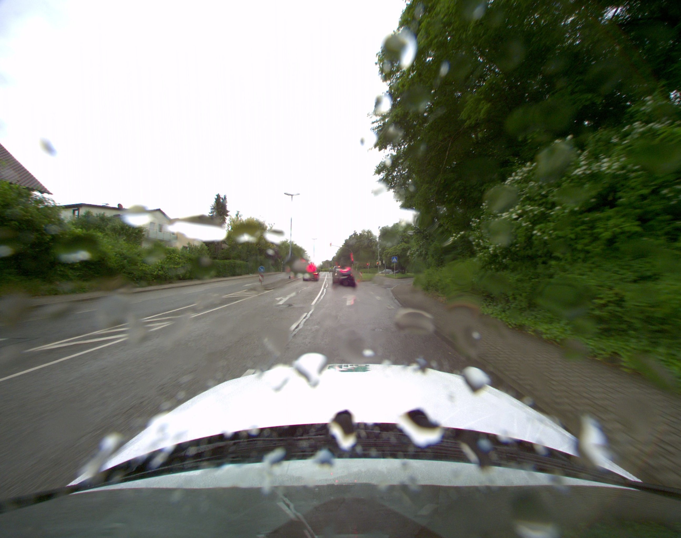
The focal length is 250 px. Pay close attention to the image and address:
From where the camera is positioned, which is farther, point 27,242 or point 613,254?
point 27,242

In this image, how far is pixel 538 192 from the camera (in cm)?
588

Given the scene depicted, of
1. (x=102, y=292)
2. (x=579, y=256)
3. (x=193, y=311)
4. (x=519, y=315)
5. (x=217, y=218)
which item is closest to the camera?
(x=579, y=256)

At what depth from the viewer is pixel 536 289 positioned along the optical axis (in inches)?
239

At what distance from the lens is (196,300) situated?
467 inches

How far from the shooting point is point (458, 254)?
13627 mm

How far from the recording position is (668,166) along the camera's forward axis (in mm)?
4209

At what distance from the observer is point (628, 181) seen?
171 inches

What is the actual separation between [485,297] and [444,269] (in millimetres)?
4249

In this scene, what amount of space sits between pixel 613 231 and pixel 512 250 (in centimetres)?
223

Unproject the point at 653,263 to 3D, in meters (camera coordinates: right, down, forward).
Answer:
(5.04, -0.06, 4.16)

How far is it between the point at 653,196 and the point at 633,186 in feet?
1.42

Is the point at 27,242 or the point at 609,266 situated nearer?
the point at 609,266

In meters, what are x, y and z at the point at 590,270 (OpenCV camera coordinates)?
(4.53, 0.05, 4.72)

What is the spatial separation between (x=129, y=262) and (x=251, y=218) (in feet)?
105

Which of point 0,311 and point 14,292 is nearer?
point 0,311

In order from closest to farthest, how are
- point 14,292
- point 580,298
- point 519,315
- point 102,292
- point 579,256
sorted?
point 580,298 < point 579,256 < point 519,315 < point 14,292 < point 102,292

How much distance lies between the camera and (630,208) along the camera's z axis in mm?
4825

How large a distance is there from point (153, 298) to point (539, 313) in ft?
53.0

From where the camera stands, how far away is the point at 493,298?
765cm

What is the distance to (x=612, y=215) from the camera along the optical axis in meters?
4.76

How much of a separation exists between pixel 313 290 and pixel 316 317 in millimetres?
9801

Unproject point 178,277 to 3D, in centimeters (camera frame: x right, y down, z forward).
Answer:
(-1528, 89, 2328)
